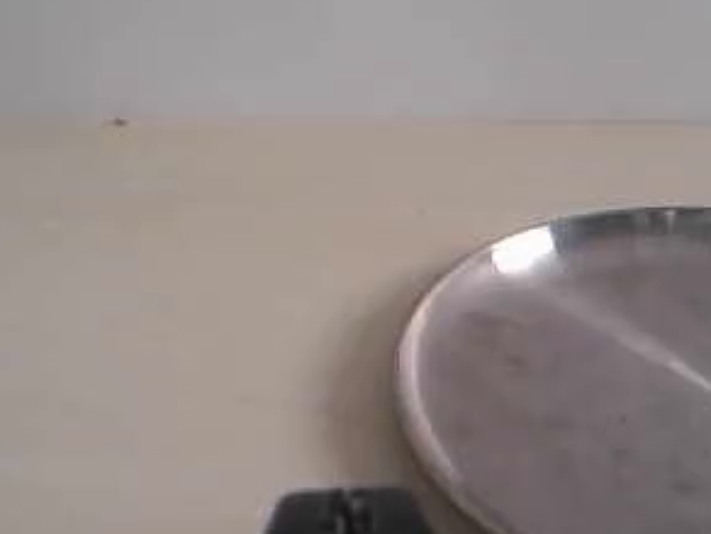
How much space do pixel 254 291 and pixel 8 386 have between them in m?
0.118

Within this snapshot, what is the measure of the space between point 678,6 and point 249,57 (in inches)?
9.39

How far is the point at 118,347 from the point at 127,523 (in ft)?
0.360

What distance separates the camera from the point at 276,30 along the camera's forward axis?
67.7 centimetres

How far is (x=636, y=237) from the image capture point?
1.797ft

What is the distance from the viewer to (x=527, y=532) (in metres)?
0.398

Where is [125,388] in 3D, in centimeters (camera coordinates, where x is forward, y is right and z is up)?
(48.1, -9.3, -4.9)

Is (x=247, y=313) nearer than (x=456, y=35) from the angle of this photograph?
Yes

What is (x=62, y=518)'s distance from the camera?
41.7cm

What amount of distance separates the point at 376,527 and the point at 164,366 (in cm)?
39.7

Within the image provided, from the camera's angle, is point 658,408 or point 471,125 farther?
point 471,125

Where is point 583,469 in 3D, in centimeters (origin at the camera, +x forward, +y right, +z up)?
(42.9, 8.1, -7.2)

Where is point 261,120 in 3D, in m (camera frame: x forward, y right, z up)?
(0.711, -0.056, 0.087)

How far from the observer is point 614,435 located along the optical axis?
44.7cm

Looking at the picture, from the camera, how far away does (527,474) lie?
1.398ft

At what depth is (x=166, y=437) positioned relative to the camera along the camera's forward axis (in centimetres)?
45.5

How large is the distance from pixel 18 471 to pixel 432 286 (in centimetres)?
20.1

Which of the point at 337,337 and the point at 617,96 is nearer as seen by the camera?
the point at 337,337

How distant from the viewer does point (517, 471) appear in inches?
16.82

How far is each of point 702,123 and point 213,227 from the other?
29.0 cm

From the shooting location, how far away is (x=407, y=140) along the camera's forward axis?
26.85 inches
